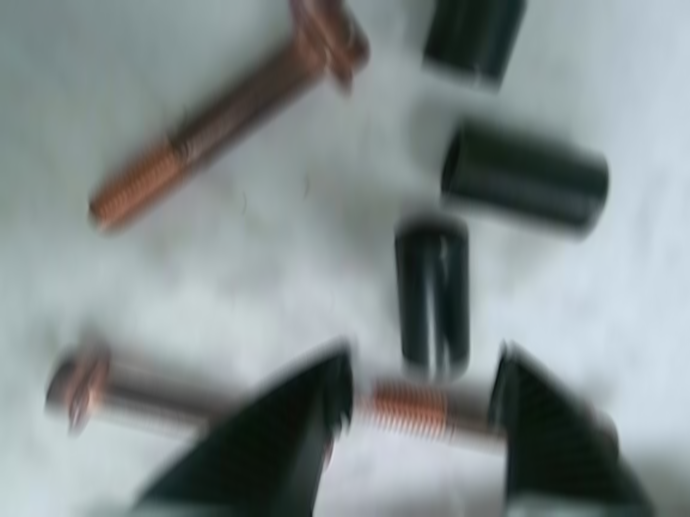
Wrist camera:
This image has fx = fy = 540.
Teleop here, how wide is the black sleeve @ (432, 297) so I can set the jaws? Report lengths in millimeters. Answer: 17 mm
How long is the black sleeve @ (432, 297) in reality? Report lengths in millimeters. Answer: 38 mm
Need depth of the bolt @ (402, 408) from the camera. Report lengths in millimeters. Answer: 147 mm
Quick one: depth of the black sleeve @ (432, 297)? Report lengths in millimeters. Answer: 127 mm
